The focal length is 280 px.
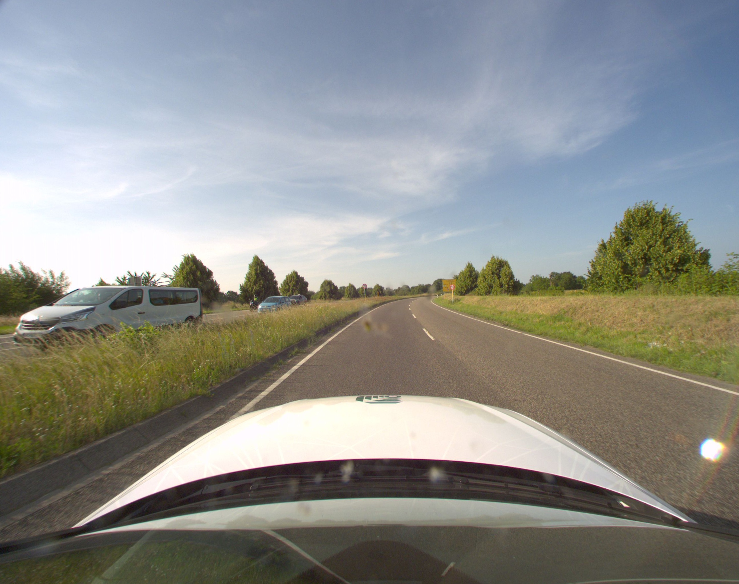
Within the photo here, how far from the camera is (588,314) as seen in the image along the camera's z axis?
437 inches

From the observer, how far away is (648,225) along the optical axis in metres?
15.9

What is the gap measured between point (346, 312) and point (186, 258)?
99.7 ft

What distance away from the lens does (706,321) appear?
7.17 m

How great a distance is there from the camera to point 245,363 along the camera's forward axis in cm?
551

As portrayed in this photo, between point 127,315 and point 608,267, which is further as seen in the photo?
point 608,267

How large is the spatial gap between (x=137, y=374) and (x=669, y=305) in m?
13.4

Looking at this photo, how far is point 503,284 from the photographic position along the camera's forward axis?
31165mm

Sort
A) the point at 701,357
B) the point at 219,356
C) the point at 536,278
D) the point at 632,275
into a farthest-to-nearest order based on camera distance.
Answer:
the point at 536,278, the point at 632,275, the point at 701,357, the point at 219,356

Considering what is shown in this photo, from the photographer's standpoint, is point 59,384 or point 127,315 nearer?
point 59,384

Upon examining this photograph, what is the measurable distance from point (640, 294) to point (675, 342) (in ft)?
13.3

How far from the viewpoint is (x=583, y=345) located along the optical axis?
27.0 ft

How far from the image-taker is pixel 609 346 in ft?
24.9

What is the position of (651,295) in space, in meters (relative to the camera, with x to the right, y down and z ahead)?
(11.61, 0.21, 11.60)

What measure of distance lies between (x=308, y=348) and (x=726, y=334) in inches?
404

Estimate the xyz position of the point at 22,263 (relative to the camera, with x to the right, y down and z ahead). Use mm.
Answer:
(-42552, -3212, 33401)

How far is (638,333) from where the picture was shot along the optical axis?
833cm

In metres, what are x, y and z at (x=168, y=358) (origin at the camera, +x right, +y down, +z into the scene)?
(-3.56, 1.16, 4.76)

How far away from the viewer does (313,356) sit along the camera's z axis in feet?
23.0

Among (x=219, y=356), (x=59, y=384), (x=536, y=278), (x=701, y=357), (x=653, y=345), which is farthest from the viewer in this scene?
(x=536, y=278)

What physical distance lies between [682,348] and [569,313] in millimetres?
5704

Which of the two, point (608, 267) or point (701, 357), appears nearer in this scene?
point (701, 357)

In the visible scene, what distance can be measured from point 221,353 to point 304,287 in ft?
211
